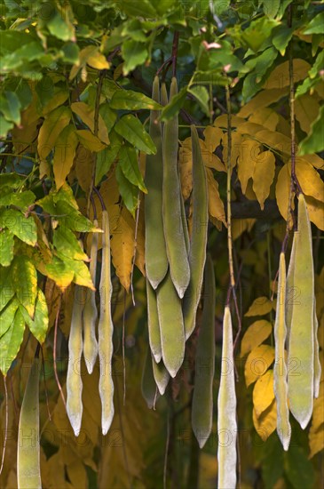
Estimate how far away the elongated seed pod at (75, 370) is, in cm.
79.5
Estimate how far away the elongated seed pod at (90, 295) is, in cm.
80.4
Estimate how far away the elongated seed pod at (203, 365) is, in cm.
86.5
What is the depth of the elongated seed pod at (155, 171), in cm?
81.1
